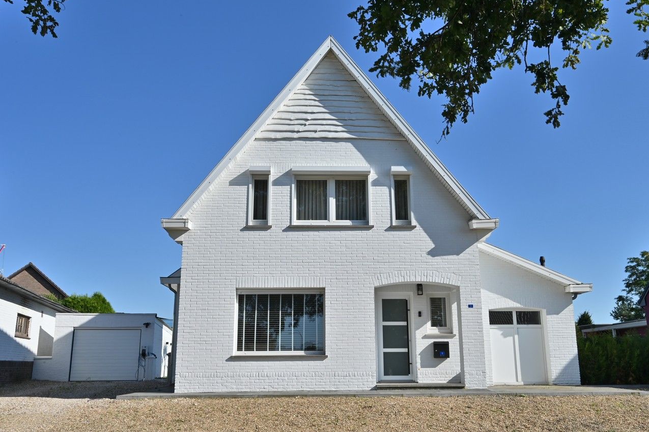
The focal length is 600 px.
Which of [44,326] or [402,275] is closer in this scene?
[402,275]

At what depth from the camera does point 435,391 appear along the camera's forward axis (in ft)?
44.1

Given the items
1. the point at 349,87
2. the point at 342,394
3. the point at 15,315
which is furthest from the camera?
the point at 15,315

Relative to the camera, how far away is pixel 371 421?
1099cm

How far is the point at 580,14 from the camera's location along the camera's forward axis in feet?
23.4

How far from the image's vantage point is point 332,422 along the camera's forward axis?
1094 cm

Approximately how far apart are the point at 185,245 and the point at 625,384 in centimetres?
1306

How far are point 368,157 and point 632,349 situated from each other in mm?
9913

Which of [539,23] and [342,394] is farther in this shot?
[342,394]

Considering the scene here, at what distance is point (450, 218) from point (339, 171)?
9.92 feet

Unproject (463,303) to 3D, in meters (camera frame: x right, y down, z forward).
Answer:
(3.39, 2.13, 14.50)

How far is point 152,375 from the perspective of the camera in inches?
947

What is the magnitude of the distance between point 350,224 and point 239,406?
16.7 feet

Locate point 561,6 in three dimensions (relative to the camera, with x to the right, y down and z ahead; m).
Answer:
(2.78, -2.46, 7.02)

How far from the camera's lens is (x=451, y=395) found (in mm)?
13118

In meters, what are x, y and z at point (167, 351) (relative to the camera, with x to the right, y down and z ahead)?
(-7.45, 6.44, 28.38)

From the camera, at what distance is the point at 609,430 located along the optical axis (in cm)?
1057

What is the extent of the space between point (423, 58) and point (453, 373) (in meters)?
9.33

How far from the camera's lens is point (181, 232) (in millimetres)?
14624

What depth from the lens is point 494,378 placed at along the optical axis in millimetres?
16660

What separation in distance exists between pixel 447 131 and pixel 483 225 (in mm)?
6377

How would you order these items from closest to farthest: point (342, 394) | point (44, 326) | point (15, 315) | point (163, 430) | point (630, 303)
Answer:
point (163, 430)
point (342, 394)
point (15, 315)
point (44, 326)
point (630, 303)

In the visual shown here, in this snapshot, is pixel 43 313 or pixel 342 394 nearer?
pixel 342 394
